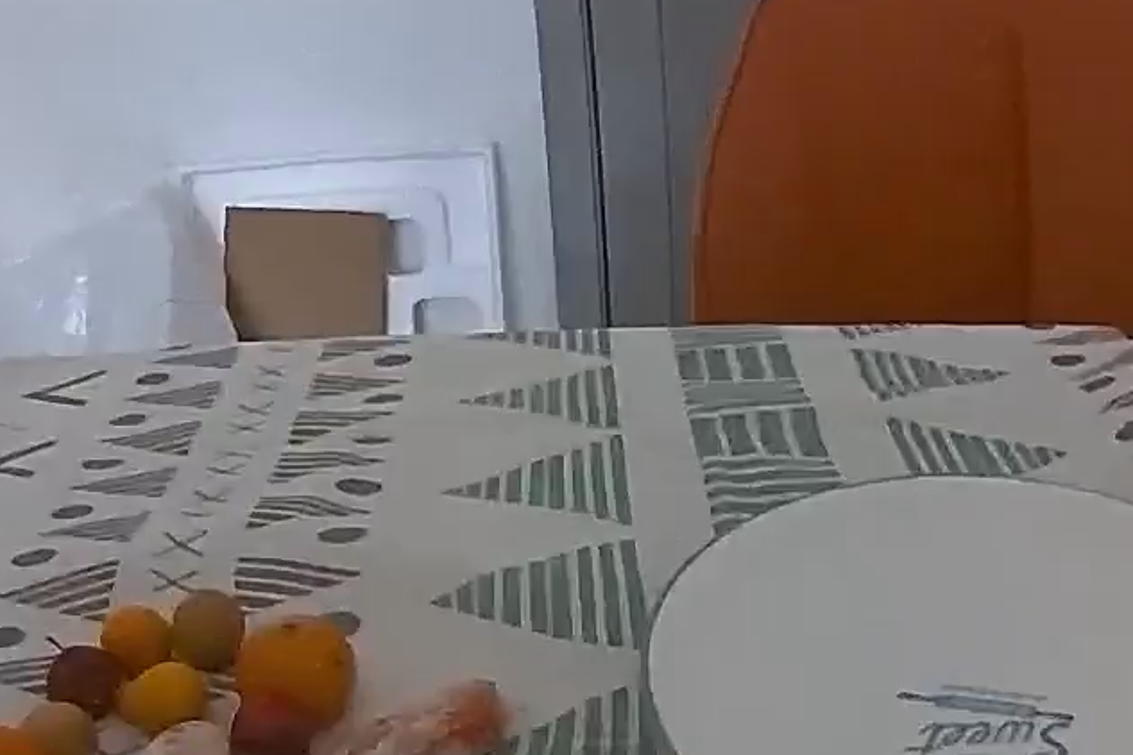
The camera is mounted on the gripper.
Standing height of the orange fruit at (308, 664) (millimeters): 31
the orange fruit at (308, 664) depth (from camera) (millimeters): 423
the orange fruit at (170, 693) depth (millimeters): 436
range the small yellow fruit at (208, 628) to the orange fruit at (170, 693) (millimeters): 35
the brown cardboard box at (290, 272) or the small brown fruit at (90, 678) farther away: brown cardboard box
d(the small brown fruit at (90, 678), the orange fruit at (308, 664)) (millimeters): 83
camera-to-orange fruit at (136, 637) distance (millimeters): 462
